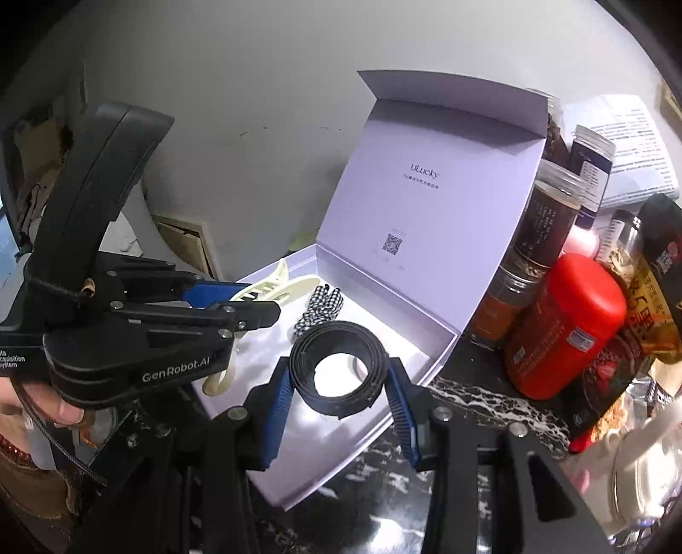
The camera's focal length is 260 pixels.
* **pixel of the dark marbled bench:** x=478, y=409
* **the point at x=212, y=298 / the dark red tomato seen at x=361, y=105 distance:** not visible
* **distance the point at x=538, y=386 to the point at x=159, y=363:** 33 cm
